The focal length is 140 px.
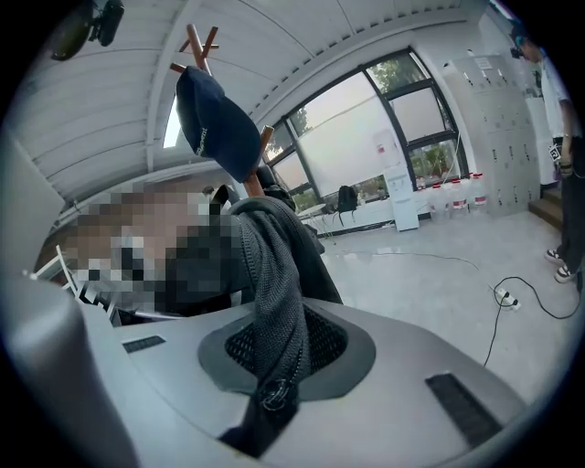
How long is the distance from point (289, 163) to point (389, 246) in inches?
94.05

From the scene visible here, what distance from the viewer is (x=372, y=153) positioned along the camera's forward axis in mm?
1822

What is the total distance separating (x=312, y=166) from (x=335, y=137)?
0.672 metres

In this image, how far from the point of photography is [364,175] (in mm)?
2027

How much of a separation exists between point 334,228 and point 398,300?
1749 mm

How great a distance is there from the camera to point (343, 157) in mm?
2105

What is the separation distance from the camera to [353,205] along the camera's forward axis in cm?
216.5

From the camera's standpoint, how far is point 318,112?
1.984 meters

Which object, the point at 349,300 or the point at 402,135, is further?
the point at 402,135

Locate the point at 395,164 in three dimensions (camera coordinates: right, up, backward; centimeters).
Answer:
(125.4, 82.0, -135.8)

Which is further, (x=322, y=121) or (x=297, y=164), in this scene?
(x=297, y=164)

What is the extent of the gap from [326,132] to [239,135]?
253.5 centimetres

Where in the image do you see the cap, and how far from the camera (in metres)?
(215, 123), 0.171 metres

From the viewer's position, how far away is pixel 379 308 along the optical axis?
797mm

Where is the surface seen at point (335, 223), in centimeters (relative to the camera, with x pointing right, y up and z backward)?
(76.9, 13.5, -238.3)

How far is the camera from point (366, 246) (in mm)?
1677

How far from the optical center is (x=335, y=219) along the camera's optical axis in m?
2.361

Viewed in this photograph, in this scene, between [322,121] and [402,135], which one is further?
[322,121]
